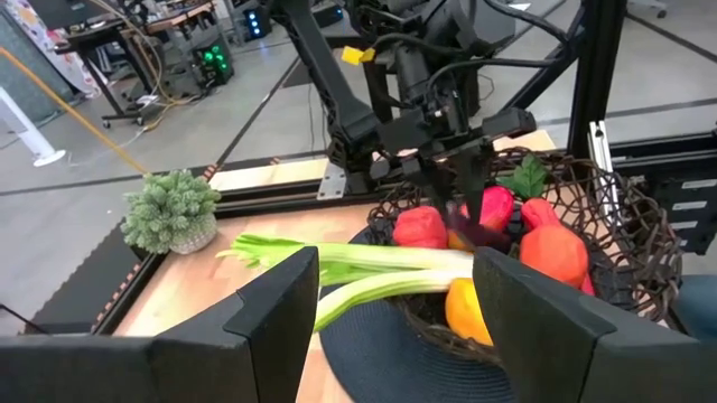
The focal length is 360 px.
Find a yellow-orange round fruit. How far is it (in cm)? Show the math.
Location: (464, 315)
Edge pixels: (453, 281), (471, 337)
Size in pixels = sqrt((471 - 453)^2 + (337 - 281)^2) = 59 px
True size ≈ 5.6 cm
Depth = focal length * true size / size in pixels = 360 * 5.6 / 59 = 34.2 cm
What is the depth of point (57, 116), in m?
4.950
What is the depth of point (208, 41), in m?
4.579
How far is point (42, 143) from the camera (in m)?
3.719
